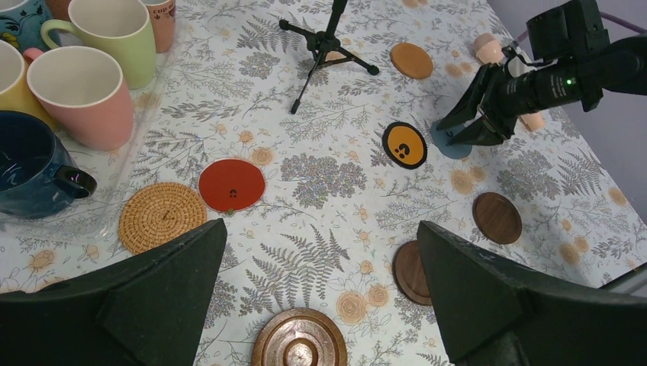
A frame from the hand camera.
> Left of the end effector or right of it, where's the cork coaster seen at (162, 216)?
Pretty sure it's left.
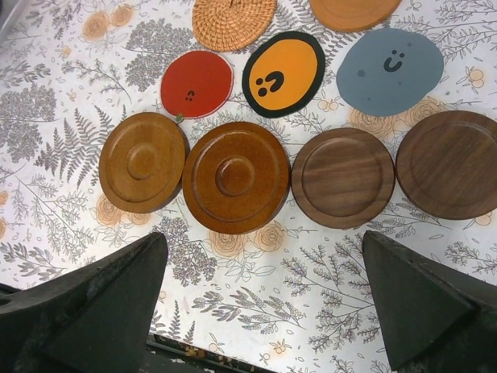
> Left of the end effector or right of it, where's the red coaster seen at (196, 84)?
Pretty sure it's left.
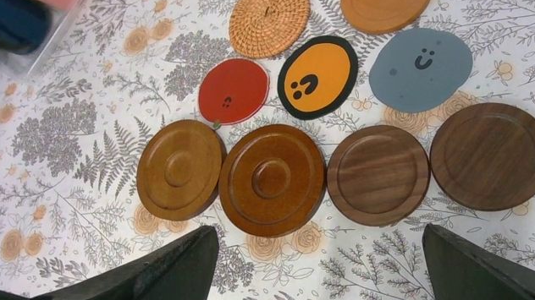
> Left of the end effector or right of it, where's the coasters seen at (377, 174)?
Pretty sure it's right.
